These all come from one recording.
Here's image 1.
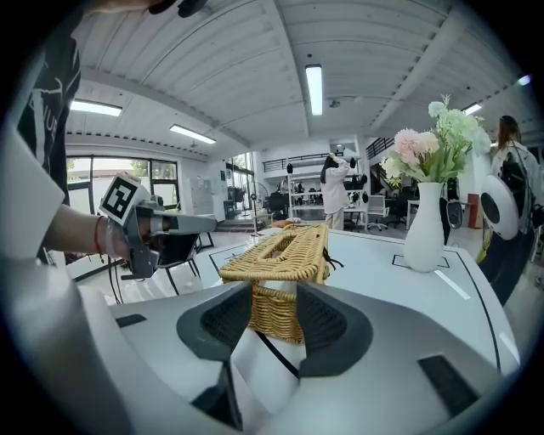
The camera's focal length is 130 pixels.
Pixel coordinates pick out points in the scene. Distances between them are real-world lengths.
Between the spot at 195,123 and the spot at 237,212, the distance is 3.66 meters.
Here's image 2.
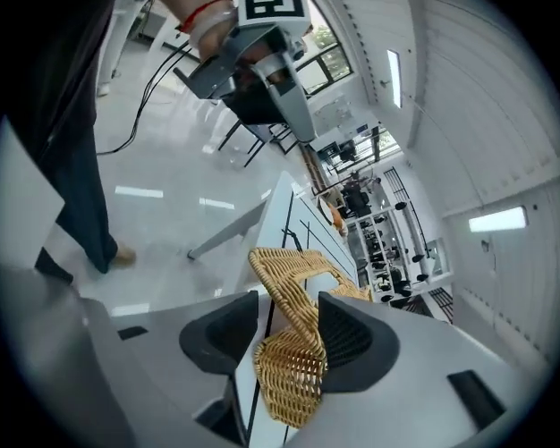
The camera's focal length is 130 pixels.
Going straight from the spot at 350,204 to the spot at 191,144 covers 3.55 meters.
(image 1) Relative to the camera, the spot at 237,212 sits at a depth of 5.34 meters.
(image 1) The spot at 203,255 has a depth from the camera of 0.45 meters.
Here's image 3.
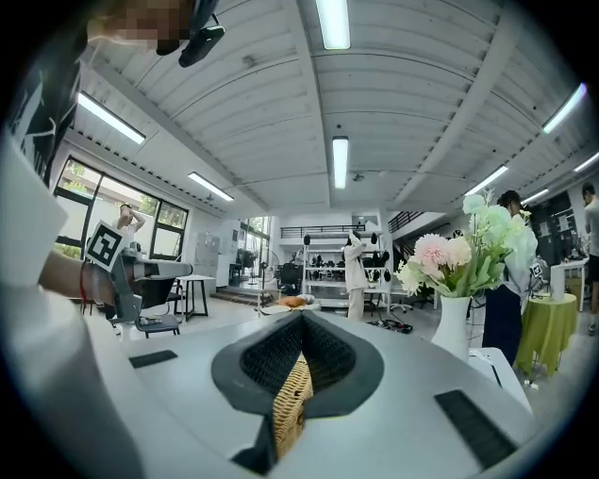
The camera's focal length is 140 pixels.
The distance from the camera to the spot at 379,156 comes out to 2.09 meters.
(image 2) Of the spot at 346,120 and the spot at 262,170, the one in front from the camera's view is the spot at 262,170.
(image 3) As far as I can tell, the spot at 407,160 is 2.04 meters from the camera.
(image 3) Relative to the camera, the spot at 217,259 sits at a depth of 4.19 meters.
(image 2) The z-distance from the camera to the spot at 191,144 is 1.05 meters.
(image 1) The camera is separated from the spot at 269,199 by 3.95 meters.
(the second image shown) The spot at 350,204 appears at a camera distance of 3.32 meters.
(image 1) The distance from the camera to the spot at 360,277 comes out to 0.26 meters.
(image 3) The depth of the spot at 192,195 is 3.52 meters.
